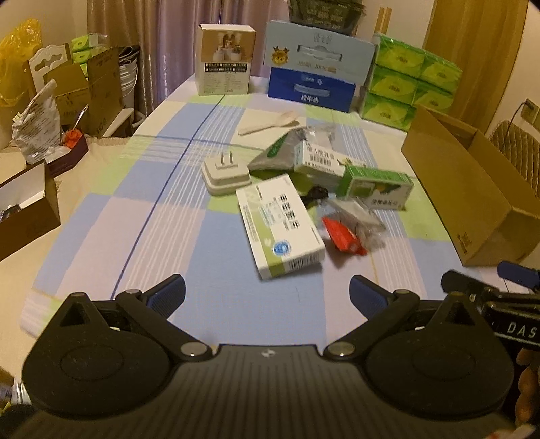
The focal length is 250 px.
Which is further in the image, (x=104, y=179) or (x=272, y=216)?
(x=104, y=179)

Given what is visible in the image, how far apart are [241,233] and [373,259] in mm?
168

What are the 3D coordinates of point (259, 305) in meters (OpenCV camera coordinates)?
(-0.009, 0.087, 0.236)

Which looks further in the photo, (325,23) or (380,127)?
(380,127)

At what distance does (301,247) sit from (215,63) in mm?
510

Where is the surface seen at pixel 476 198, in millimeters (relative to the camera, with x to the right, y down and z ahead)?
(313, -27, 282)

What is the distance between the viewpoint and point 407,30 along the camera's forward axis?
0.655 meters

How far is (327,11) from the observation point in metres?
0.438

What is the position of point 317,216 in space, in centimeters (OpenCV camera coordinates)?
(6.7, 0.0, 33.7)

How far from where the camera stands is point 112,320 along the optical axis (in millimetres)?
78

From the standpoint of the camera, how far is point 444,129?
0.357 meters

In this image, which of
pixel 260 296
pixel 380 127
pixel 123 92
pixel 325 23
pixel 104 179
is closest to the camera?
pixel 260 296

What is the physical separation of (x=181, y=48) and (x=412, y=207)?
1.571 m

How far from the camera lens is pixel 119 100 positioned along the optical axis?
1122mm

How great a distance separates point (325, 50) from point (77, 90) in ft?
3.258

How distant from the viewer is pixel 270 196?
297 millimetres

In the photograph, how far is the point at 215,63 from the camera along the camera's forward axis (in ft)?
1.712

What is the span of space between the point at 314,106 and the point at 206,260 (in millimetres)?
527

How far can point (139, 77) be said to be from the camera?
4.247ft

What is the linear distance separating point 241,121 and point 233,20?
1.162 meters

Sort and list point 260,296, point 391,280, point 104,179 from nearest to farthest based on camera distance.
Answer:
1. point 260,296
2. point 391,280
3. point 104,179

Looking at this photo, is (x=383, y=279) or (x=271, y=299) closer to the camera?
(x=271, y=299)

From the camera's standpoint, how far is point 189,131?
1.478ft
